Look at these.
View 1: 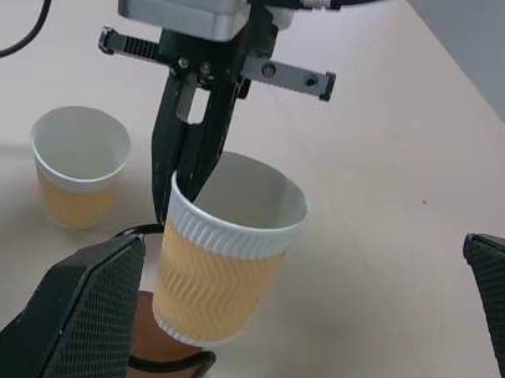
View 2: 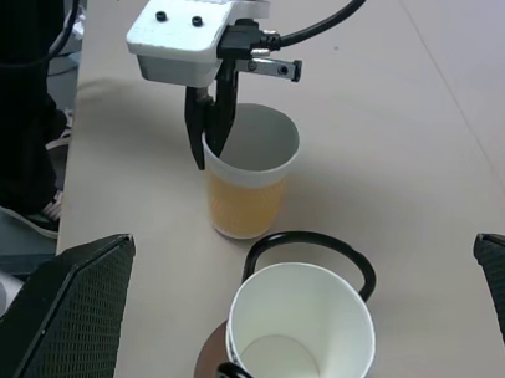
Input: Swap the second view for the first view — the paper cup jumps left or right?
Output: Left.
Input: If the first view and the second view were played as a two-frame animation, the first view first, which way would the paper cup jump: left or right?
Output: Right.
